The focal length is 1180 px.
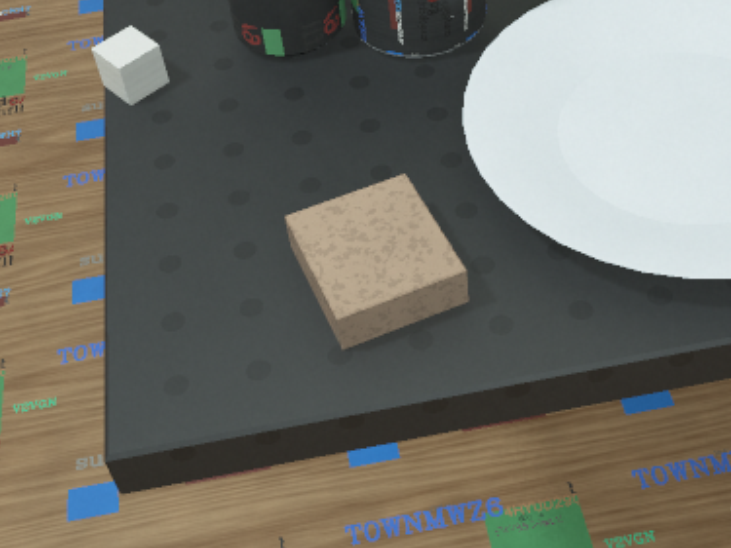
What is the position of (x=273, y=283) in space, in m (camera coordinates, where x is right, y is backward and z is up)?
(-0.042, -0.540, -0.004)

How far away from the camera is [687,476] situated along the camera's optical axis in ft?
3.71

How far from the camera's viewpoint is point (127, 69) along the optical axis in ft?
2.02

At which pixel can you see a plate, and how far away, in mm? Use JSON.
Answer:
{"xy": [696, 125], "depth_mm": 575}

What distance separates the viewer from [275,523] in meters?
1.14

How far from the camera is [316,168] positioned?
58.7 centimetres

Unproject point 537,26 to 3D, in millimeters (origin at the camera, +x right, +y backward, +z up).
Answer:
(90, -615, 130)

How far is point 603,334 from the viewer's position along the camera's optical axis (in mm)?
503

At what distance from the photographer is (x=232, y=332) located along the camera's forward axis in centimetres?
52.4

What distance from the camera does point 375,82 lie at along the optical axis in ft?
2.05

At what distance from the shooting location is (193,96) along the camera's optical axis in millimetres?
633

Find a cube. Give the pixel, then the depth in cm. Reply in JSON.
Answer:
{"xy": [131, 65], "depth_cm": 61.8}
